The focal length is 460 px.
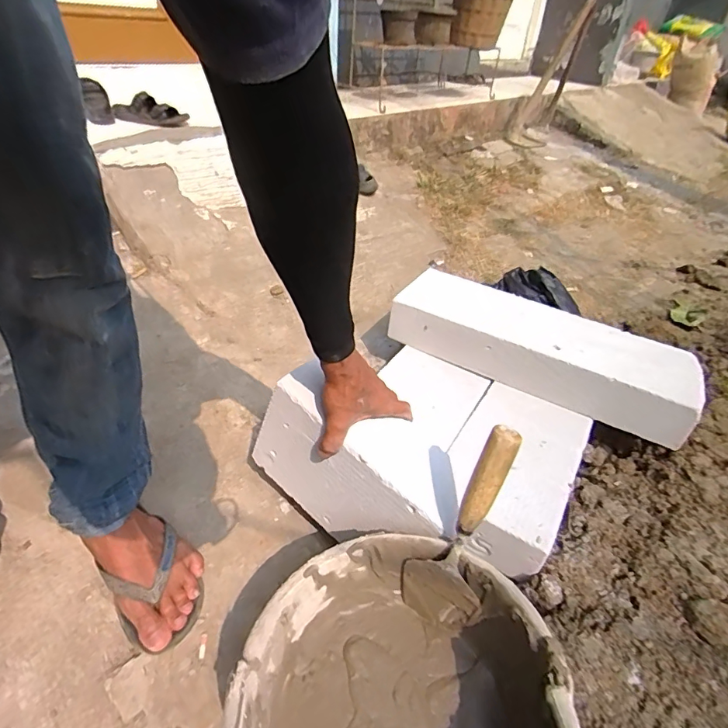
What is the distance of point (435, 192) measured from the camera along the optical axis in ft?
5.673

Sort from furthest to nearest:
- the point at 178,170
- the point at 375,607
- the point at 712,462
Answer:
the point at 178,170 → the point at 712,462 → the point at 375,607

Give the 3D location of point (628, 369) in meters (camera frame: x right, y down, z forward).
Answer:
(0.445, 0.008, 0.768)

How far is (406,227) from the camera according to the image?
4.909ft

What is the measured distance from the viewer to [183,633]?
563mm

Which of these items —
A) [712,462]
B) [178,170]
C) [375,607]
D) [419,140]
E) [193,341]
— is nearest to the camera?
[375,607]

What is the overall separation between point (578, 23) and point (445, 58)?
589mm

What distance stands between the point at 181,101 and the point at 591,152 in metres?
1.869

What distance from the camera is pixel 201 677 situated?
0.533m

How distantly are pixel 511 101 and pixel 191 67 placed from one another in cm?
152.6

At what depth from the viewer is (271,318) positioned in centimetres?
110.0

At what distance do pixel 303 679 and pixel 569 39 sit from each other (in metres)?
2.580

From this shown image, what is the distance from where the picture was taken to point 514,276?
113.6 centimetres

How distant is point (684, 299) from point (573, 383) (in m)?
0.741

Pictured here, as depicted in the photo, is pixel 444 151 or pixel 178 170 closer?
pixel 178 170

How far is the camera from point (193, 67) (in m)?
1.443

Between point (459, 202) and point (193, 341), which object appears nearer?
point (193, 341)

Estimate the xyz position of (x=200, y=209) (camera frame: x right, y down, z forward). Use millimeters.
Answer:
(-447, -422, 1248)

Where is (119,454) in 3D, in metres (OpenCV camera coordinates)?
(-0.282, 0.104, 0.526)

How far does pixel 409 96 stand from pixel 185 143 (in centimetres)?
113.9

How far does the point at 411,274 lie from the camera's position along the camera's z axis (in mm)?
1327

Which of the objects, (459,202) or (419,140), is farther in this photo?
(419,140)

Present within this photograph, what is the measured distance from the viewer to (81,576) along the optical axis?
60.4cm
